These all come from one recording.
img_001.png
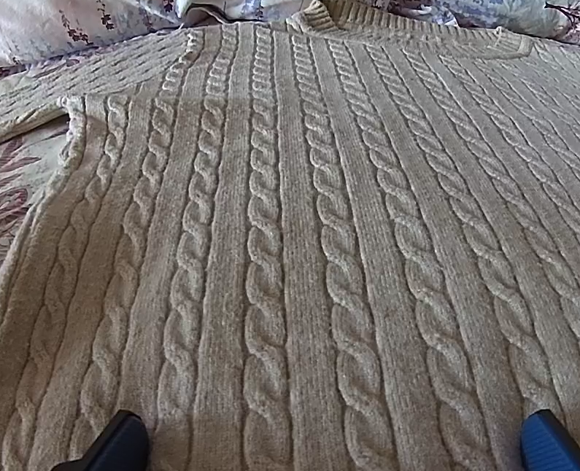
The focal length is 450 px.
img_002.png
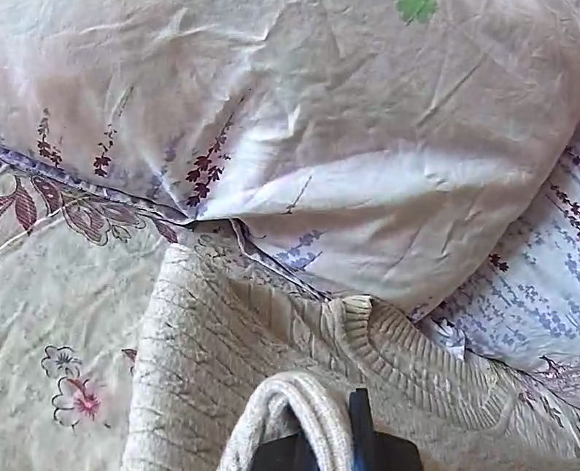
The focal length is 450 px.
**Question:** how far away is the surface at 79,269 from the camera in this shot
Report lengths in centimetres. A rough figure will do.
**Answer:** It's 23 cm away.

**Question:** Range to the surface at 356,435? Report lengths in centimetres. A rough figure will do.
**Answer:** The depth is 9 cm.

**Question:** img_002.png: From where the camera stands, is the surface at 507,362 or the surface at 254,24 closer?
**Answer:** The closer one is the surface at 254,24.

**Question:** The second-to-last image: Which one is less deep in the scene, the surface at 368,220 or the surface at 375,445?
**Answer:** The surface at 375,445 is nearer the lens.

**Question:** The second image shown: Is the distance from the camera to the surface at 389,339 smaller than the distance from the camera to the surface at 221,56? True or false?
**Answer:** False.

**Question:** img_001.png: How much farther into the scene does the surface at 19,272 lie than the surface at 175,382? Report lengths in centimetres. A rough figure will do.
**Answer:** Estimated 2 cm.

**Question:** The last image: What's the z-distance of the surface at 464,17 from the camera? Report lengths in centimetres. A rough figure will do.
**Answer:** The surface at 464,17 sits about 23 cm away.

